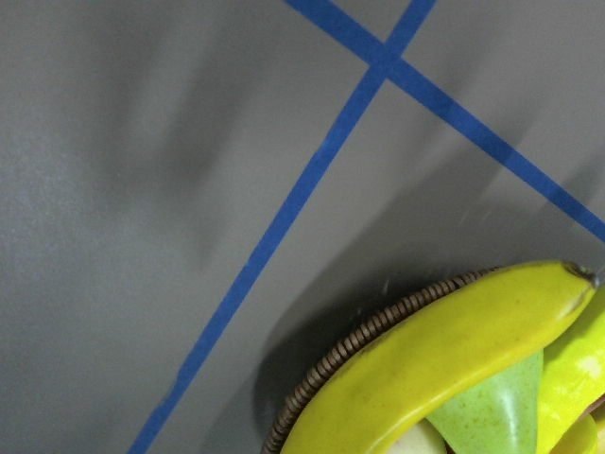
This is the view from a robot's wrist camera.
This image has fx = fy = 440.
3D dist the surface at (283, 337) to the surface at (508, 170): 15.3 centimetres
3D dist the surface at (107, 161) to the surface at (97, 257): 4.3 centimetres
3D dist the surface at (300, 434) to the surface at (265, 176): 11.4 centimetres
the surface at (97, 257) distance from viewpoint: 18.0 centimetres
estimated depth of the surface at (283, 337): 23.9 centimetres
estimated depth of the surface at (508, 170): 23.8 centimetres
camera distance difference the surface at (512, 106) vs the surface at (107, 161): 5.5 centimetres
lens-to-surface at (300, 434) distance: 19.1 centimetres
